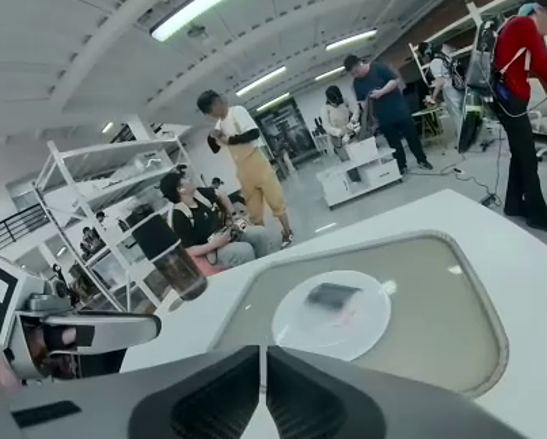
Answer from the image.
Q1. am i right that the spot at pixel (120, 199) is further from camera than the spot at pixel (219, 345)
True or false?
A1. True

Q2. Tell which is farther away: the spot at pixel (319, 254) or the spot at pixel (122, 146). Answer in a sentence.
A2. Given the spot at pixel (319, 254) and the spot at pixel (122, 146), the farther one from the lens is the spot at pixel (122, 146).

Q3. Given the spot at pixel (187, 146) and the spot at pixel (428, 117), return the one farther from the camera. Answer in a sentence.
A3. Between the spot at pixel (187, 146) and the spot at pixel (428, 117), the one lying at greater depth is the spot at pixel (187, 146).

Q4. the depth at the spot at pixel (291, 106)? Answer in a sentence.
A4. The spot at pixel (291, 106) sits 5.15 meters from the camera.

